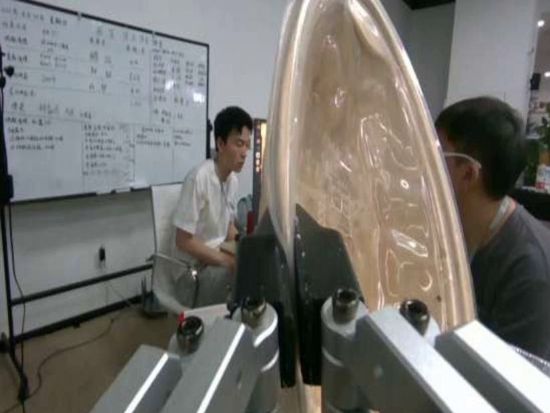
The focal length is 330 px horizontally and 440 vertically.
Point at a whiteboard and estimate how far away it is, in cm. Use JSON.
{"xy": [106, 98], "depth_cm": 219.0}
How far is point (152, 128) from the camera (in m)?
2.45
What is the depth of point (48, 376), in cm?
191.6
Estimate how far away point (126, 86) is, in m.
2.27
